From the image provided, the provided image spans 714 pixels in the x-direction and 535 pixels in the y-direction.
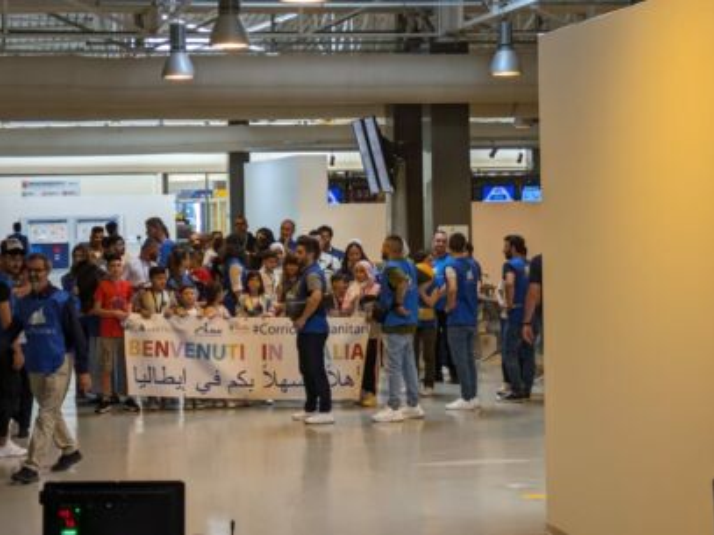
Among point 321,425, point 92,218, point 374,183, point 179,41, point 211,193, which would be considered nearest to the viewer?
point 321,425

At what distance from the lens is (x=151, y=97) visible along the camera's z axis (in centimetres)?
1873

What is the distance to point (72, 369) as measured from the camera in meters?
10.6

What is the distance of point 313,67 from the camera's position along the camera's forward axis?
18.8 metres

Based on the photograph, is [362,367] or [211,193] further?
[211,193]

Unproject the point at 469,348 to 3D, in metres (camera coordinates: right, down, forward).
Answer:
(1.07, 0.77, 14.39)

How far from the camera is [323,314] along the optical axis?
512 inches

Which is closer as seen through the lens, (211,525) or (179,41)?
(211,525)

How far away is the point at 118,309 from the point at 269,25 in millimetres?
6958

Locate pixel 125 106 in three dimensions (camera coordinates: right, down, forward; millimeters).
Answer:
(-2926, -2040, 18980)

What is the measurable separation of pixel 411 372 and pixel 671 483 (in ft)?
21.9

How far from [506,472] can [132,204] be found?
2073cm

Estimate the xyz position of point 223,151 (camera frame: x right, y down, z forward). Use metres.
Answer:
(-2.62, -2.27, 29.56)

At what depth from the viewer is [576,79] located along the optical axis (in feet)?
25.8

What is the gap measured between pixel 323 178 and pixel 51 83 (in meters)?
8.50

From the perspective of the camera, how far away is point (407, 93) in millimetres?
19164

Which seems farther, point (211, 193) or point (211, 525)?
point (211, 193)

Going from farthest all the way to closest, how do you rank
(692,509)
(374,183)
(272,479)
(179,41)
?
(374,183)
(179,41)
(272,479)
(692,509)

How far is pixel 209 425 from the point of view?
44.5ft

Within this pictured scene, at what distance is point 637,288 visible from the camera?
24.0 feet

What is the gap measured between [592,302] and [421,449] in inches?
166

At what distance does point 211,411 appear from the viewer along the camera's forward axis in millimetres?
14660

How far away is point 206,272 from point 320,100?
4.07 meters
